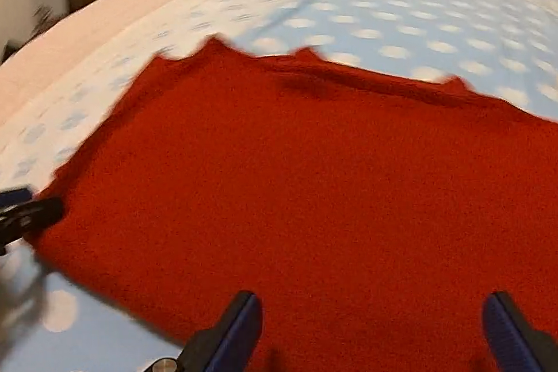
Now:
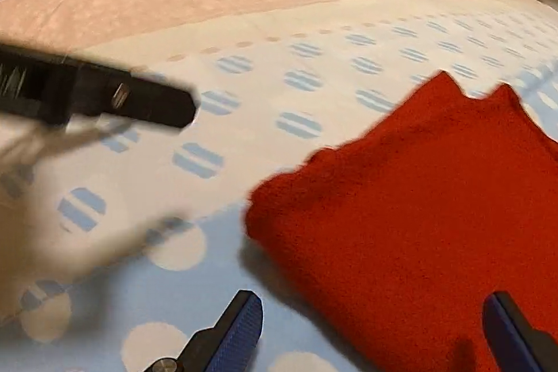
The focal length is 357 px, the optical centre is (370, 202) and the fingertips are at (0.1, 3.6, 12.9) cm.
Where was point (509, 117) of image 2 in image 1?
[220, 60]
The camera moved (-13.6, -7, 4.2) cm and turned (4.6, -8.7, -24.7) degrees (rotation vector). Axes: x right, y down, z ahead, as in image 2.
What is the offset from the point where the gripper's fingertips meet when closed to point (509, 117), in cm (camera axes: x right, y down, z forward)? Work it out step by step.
Match in image 1: (220, 60)
Lens distortion: too large to triangulate
Depth by eye ≈ 26.0 cm
Right of the camera ≈ 11.0 cm
Down from the camera ≈ -6.7 cm
Offset = (right, down, depth) - fingertips = (11.0, -6.7, 26.0) - (0.1, 3.6, 12.9) = (10.9, -10.3, 13.1) cm
If I closed now, would that point be between the fingertips? no
